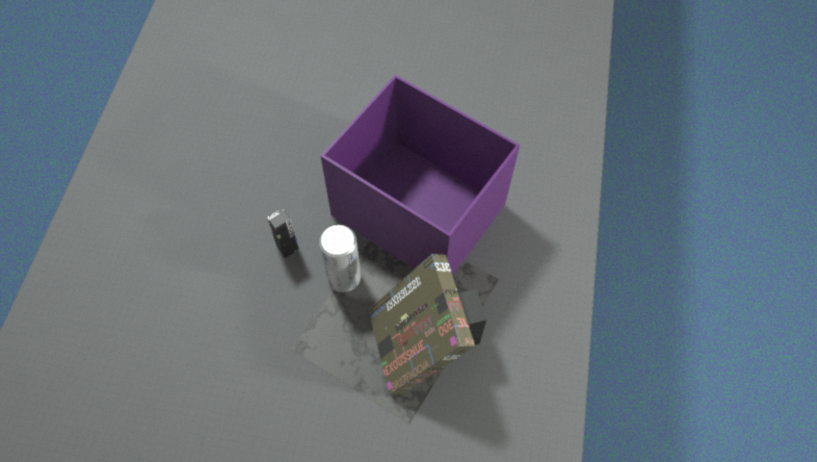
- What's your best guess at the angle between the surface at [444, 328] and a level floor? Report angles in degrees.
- 56°
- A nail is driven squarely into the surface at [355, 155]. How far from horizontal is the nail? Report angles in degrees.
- 0°
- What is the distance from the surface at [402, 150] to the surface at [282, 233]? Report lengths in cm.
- 28.1 cm
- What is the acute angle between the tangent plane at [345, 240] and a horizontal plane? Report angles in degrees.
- 0°
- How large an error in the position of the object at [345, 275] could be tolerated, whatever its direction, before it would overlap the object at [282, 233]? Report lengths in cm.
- 6.3 cm
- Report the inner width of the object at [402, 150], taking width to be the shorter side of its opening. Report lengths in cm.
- 17.7 cm
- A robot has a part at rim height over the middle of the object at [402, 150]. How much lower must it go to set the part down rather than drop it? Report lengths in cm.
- 17.4 cm
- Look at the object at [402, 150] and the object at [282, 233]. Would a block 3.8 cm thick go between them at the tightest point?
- yes
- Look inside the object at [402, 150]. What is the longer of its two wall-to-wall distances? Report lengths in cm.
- 21.8 cm
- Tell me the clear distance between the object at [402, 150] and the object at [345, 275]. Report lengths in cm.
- 5.1 cm
